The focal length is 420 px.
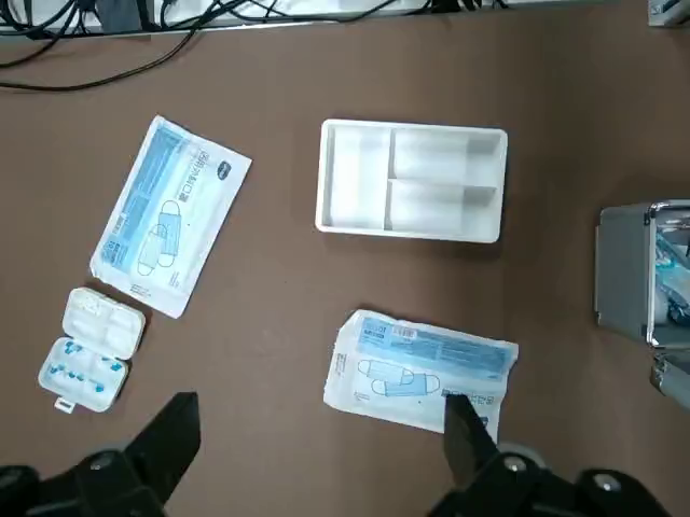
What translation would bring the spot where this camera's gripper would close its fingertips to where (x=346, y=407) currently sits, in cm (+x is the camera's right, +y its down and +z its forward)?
(0.8, 14.8, 42.3)

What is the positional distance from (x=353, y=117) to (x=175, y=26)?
278 millimetres

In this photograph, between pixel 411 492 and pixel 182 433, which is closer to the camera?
pixel 182 433

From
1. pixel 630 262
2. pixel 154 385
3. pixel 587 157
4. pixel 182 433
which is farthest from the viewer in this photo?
pixel 154 385

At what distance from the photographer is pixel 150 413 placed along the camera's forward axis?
1.965 feet

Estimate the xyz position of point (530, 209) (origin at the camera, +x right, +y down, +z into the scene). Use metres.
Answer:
(0.247, -0.074, 0.560)

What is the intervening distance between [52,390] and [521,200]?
0.71 m

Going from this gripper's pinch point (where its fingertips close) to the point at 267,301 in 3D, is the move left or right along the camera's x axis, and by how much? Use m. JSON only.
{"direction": "left", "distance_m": 0.102}

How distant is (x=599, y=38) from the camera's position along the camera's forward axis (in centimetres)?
54.3

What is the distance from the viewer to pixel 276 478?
23.45 inches

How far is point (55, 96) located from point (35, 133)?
0.195 feet

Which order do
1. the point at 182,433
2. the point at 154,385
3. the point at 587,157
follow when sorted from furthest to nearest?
the point at 154,385 > the point at 587,157 > the point at 182,433

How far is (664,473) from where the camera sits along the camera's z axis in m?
0.57

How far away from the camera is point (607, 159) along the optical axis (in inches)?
21.72

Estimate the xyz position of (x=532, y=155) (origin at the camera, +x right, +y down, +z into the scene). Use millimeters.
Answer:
(247, -146, 556)

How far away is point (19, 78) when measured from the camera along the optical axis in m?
0.58

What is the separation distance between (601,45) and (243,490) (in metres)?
0.78

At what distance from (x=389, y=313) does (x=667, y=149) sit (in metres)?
0.43

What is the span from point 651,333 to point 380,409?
33.5 centimetres

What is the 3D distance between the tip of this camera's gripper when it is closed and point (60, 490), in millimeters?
84

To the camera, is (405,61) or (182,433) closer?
(182,433)

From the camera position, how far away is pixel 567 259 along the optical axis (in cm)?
56.1

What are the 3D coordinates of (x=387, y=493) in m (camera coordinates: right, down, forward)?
(0.058, 0.326, 0.589)

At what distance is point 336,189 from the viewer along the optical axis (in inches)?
22.37

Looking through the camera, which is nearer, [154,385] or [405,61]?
[405,61]

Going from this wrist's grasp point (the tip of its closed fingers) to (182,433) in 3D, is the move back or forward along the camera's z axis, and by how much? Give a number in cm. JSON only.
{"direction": "back", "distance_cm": 2.9}

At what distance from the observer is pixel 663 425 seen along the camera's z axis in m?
0.57
